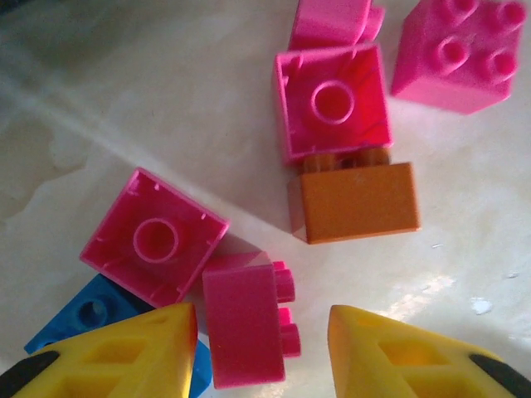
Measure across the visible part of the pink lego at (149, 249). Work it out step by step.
True span ≈ 3.1 cm
Opposite edges: (125, 288), (184, 195)
Span in pixels = √((184 − 125)² + (288 − 195)²) = 110 px
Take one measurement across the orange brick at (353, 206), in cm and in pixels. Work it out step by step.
True span ≈ 1.8 cm
Opposite edges: (348, 169), (357, 237)
Span in pixels = √((357 − 348)² + (237 − 169)²) = 69 px
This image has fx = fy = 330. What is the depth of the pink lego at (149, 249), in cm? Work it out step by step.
Distance from the camera = focal length × true span ÷ span in pixels = 330 × 3.1 ÷ 110 = 9.3 cm
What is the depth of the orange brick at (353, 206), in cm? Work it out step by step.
Distance from the camera = focal length × true span ÷ span in pixels = 330 × 1.8 ÷ 69 = 8.6 cm
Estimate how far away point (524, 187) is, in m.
0.122
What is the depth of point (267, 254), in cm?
11.2
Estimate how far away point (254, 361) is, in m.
0.085
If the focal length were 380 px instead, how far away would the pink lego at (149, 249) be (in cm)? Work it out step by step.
Distance from the camera = focal length × true span ÷ span in pixels = 380 × 3.1 ÷ 110 = 10.7 cm
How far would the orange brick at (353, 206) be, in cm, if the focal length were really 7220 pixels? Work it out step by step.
Distance from the camera = focal length × true span ÷ span in pixels = 7220 × 1.8 ÷ 69 = 188.3 cm
